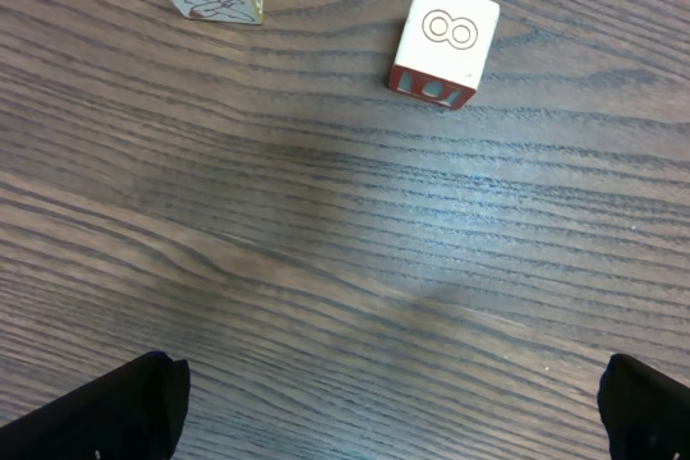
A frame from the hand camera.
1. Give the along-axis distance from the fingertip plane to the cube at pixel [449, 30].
8.4 cm
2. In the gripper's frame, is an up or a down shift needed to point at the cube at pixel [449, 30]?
Up
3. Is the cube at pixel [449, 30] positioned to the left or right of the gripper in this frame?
Right
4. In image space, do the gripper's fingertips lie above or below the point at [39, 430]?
Above
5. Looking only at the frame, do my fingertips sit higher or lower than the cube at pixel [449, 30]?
Lower
